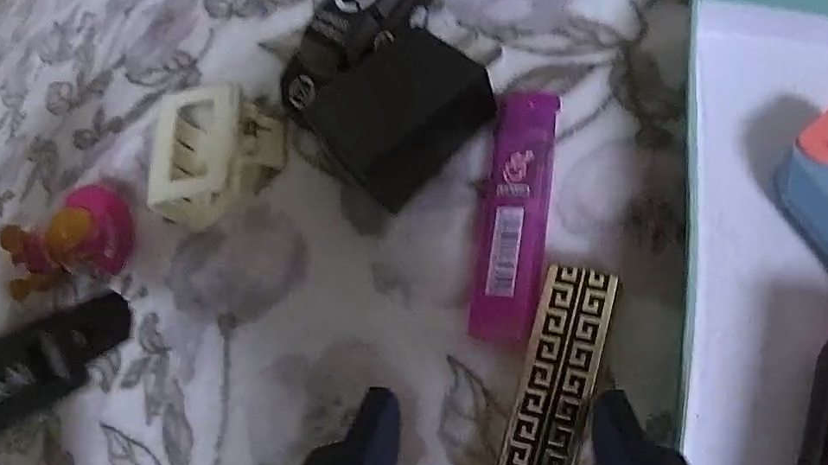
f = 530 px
Input: At what distance from the camera does the purple lighter appear? Measure in mm.
Output: Around 152 millimetres
Input: What's the z-distance of the black toy car from the camera? Measure in mm.
Output: Around 172 millimetres
Input: Estimate the purple lighter's real width, not how big it looks in the image. Measure in mm.
Output: Around 20 millimetres
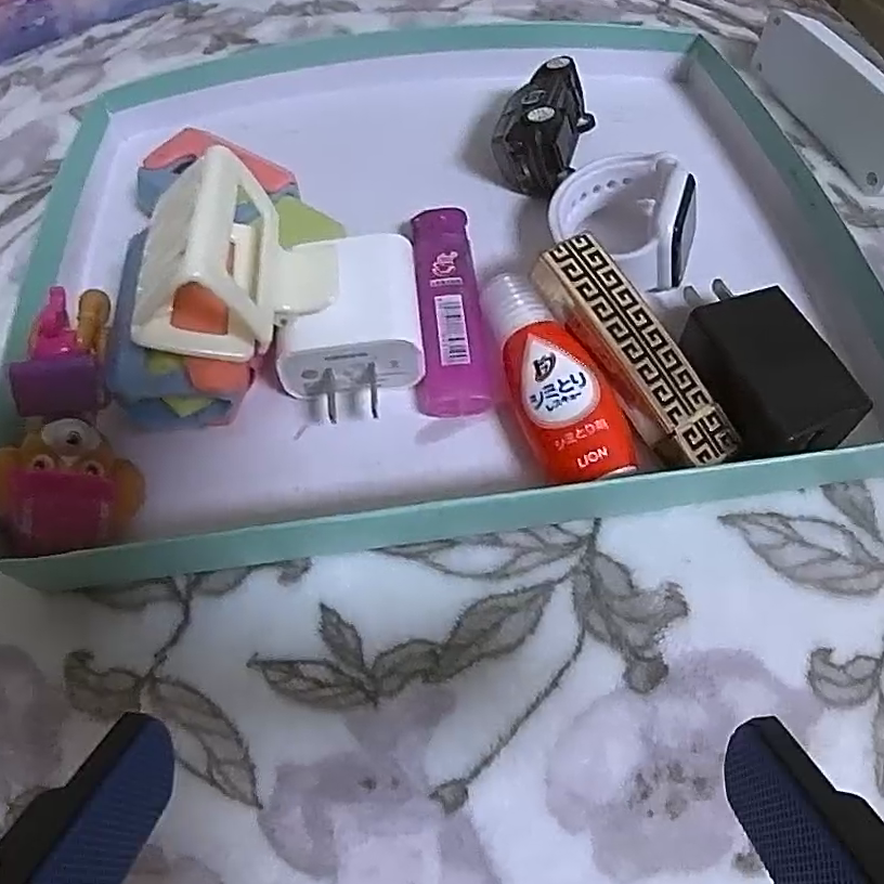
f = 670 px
Input: At what distance from the camera does the red bottle appear? Measure in mm.
Output: Around 176 millimetres
Input: What's the z-distance of the white watch from the camera? Measure in mm.
Output: Around 191 millimetres
Input: Estimate the red bottle's real width, not how big it looks in the image. Measure in mm.
Output: Around 27 millimetres
